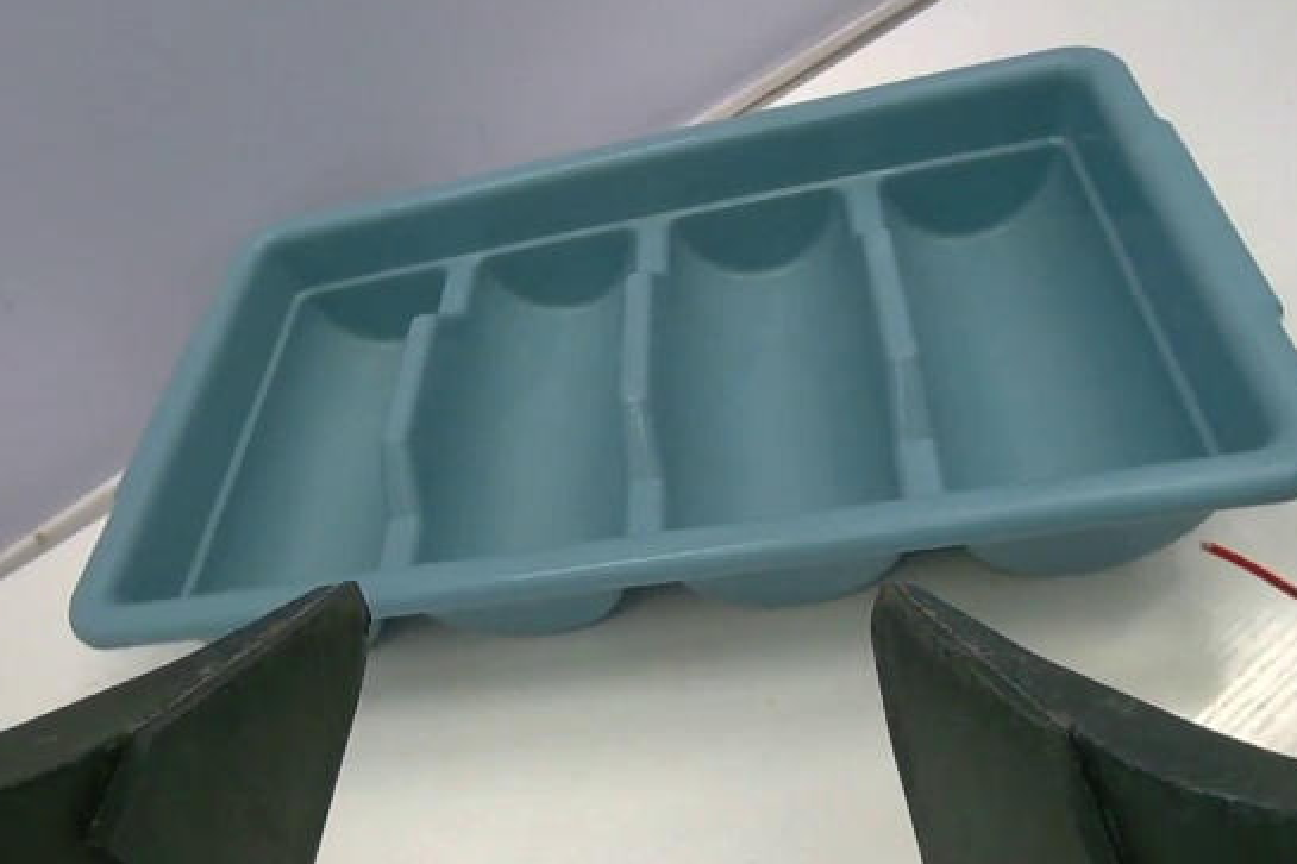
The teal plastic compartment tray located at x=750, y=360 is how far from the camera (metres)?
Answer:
0.514 metres
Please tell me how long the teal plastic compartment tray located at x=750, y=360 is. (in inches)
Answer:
20.2 inches
